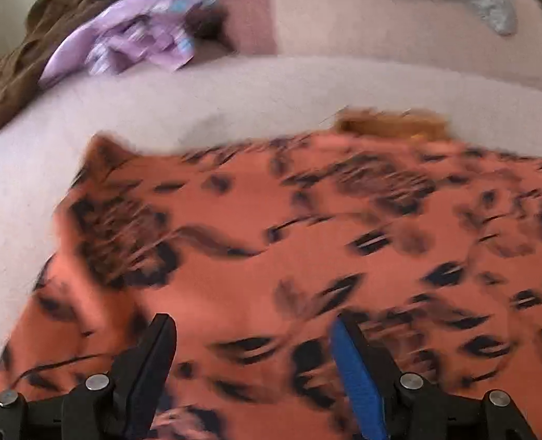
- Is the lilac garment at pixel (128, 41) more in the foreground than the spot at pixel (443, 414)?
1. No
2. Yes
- 1. No
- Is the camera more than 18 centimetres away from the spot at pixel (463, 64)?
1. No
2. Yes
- 2. Yes
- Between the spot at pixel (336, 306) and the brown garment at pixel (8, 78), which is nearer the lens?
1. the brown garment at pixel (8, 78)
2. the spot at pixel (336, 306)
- 2. the spot at pixel (336, 306)
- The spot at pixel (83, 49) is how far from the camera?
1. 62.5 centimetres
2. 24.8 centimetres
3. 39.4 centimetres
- 3. 39.4 centimetres
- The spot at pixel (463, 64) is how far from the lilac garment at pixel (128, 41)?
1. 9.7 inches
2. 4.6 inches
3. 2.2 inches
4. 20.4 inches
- 4. 20.4 inches
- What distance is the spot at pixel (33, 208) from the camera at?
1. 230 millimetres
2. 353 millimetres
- 1. 230 millimetres
